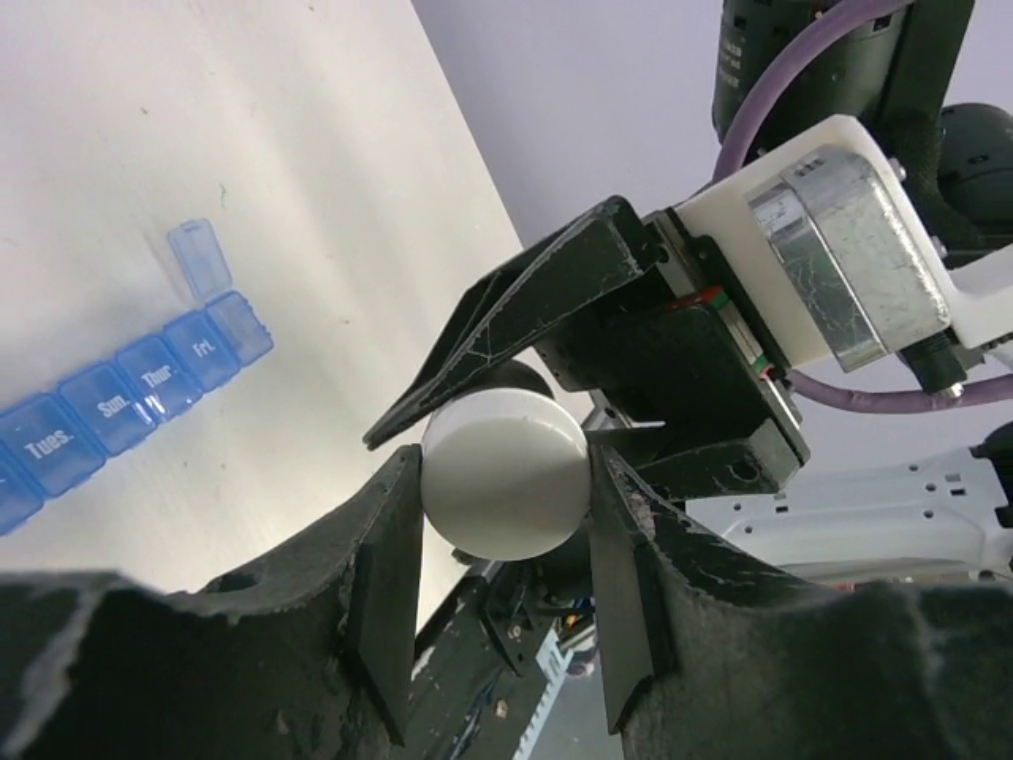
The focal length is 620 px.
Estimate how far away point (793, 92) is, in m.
0.193
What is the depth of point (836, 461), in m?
0.708
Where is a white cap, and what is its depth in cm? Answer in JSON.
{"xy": [504, 452], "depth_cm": 13.1}
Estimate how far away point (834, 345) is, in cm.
12.7
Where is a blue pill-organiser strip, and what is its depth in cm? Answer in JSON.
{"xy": [60, 434], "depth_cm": 25.1}
